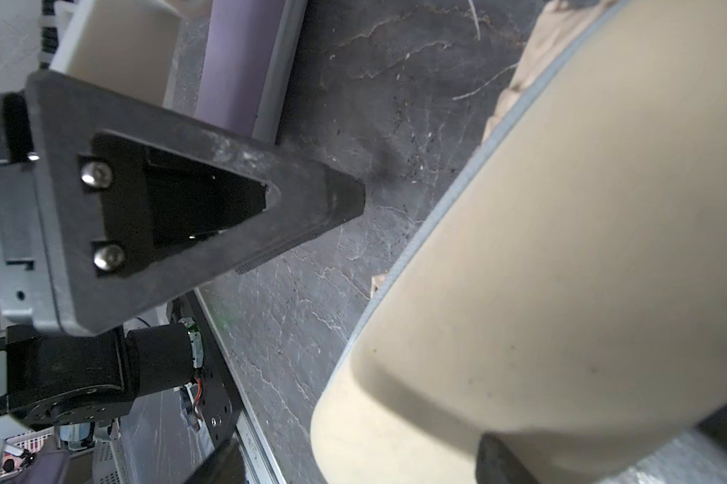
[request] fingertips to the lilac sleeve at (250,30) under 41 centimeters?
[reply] Yes
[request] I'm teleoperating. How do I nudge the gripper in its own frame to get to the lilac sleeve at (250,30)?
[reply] Left: 7.2 centimeters, then up: 10.6 centimeters, then forward: 18.7 centimeters
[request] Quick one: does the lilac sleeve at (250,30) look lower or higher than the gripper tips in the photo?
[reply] Higher
